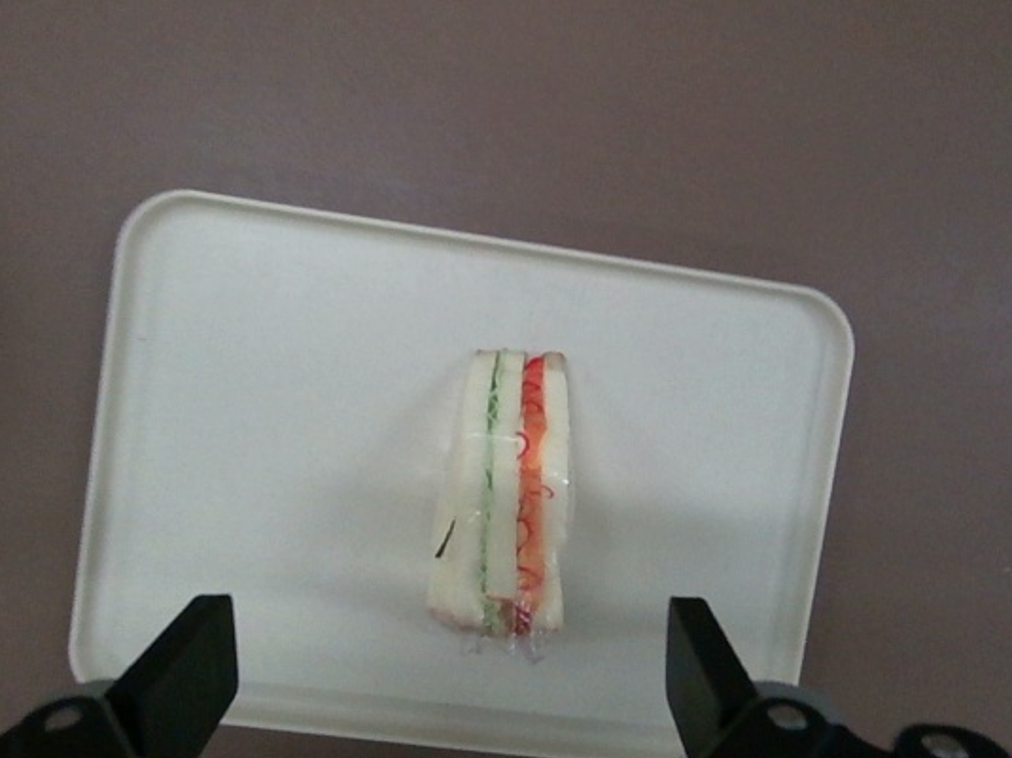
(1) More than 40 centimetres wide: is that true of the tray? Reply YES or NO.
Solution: NO
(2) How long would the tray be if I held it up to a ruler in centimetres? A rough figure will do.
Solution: 38
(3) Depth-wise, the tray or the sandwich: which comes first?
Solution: sandwich
